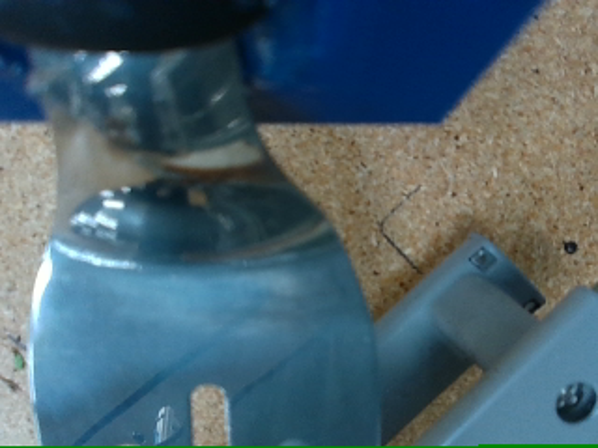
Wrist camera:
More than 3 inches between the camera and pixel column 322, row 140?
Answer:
yep
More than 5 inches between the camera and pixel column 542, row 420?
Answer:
nope
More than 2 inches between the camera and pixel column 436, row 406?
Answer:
yep
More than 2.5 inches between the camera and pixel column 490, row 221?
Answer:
yep
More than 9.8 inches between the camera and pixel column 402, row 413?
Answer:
nope
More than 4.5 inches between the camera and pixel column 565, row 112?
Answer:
yep
